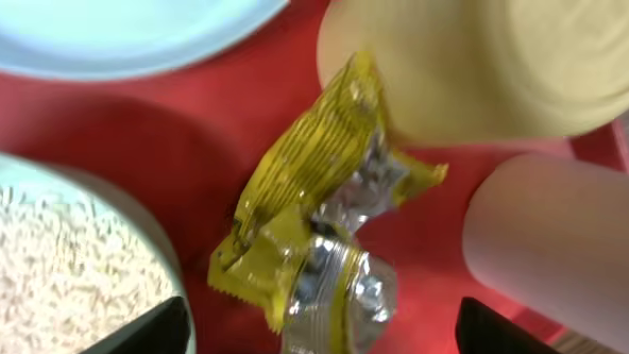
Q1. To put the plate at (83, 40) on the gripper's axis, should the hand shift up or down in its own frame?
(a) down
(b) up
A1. (b)

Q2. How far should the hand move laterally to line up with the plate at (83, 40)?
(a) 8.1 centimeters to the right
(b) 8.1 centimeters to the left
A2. (b)

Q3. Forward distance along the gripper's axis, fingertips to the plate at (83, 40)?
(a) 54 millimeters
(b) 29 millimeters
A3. (a)

